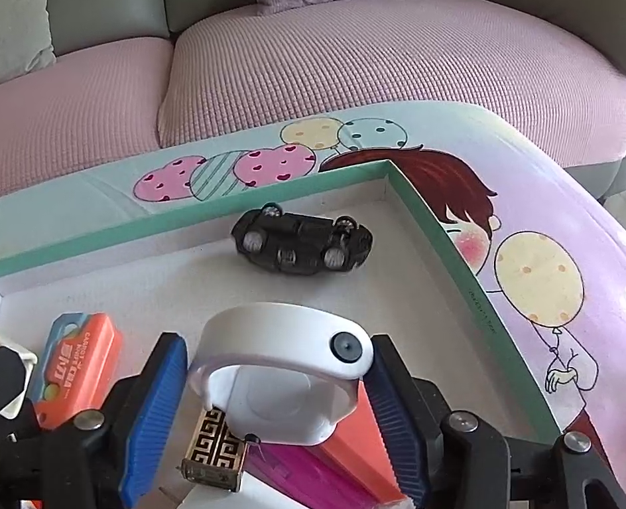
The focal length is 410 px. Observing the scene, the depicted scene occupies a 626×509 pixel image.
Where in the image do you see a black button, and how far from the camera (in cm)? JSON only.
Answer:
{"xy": [345, 347], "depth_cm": 10.6}

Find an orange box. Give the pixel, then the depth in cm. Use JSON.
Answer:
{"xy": [79, 364], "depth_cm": 17.0}

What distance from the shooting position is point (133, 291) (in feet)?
0.742

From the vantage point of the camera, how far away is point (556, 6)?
23.44 inches

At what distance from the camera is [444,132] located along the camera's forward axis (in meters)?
0.326

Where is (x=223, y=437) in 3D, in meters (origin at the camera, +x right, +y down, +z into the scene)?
(-0.030, 0.065, 0.132)

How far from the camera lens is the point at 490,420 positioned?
0.163m

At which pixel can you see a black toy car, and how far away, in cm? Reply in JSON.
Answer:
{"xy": [301, 241], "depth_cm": 21.3}

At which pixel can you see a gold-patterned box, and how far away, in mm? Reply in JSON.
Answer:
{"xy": [215, 450], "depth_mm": 128}

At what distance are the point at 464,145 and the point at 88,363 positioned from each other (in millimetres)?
304

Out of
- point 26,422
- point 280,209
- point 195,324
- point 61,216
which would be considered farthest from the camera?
point 61,216

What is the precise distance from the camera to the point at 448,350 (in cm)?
19.0

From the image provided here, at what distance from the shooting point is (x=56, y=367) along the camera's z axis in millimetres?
170

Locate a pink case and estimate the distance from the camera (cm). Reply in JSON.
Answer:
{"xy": [314, 484], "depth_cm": 14.6}

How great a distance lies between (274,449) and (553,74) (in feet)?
1.926

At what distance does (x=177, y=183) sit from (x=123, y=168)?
6.9cm

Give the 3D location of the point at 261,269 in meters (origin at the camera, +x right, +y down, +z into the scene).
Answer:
(-0.029, 0.008, 0.232)

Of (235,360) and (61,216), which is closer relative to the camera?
(235,360)

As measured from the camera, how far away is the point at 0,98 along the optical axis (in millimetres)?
517

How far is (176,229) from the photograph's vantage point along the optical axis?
0.238m

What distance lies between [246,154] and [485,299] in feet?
0.727

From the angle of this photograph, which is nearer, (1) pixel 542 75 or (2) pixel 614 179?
(1) pixel 542 75
